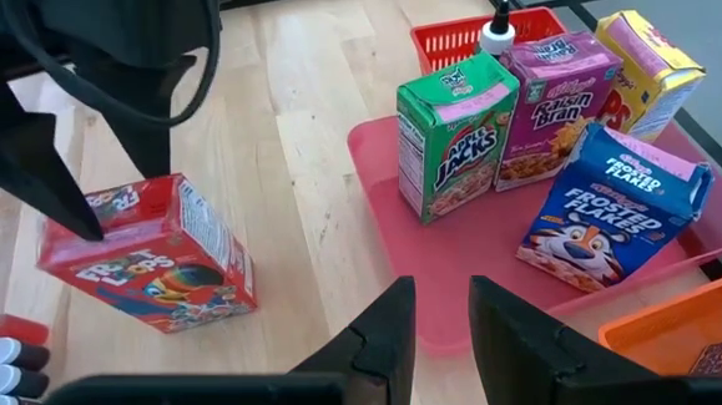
the green box at pixel (x=455, y=104) side-to-side offset from the jaws - 0.024 m right
offset from gripper axis to the orange tray at pixel (x=661, y=337) - 0.178 m right, then 0.125 m down
the blue box at pixel (x=627, y=195) left-right offset from the jaws - 0.113 m right
the pink tray at pixel (x=464, y=246) side relative to gripper (left/right) - right
gripper approach offset of the green box at pixel (x=455, y=104) - 0.172 m
distance from fingertips to the red cereal box at pixel (x=167, y=269) - 0.188 m
the green box at pixel (x=455, y=104) above/below tool axis (wrist cam) - 0.036 m up
